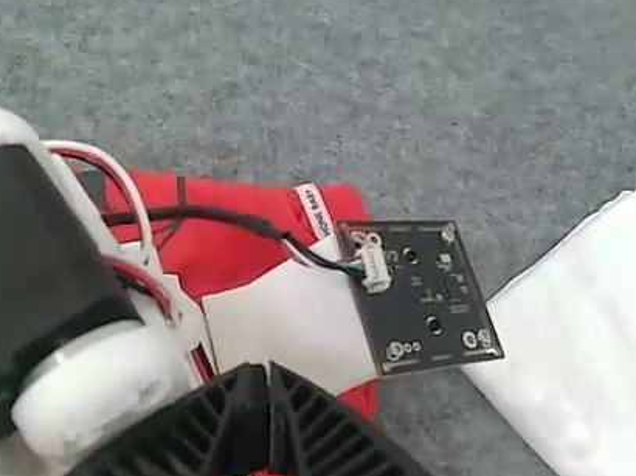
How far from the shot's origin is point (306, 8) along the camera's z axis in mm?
448

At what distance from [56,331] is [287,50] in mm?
347

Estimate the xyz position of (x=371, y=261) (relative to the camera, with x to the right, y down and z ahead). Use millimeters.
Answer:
(17, 7, 223)

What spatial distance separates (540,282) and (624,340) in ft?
0.160

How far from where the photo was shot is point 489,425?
34.0 cm

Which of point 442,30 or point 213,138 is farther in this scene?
point 442,30

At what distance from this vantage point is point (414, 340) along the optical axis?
22.0 centimetres

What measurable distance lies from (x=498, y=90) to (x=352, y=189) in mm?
134

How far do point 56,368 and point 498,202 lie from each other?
1.098 feet

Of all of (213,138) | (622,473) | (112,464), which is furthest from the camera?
(213,138)

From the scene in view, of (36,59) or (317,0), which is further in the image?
(317,0)

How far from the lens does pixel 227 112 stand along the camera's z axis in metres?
0.397

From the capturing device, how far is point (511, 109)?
44.4cm

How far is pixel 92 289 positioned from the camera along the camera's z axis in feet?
0.362

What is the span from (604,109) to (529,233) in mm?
120

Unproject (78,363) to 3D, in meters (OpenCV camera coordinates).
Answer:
(-0.037, 0.019, 0.107)

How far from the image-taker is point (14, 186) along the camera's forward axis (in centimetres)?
11.6

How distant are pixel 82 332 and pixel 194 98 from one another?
303mm

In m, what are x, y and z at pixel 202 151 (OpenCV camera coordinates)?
(-0.063, -0.047, 0.381)

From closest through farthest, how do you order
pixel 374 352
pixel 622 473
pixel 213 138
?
pixel 374 352, pixel 622 473, pixel 213 138

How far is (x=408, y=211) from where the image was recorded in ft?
1.277

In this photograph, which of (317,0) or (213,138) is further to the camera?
(317,0)

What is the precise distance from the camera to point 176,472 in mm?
102
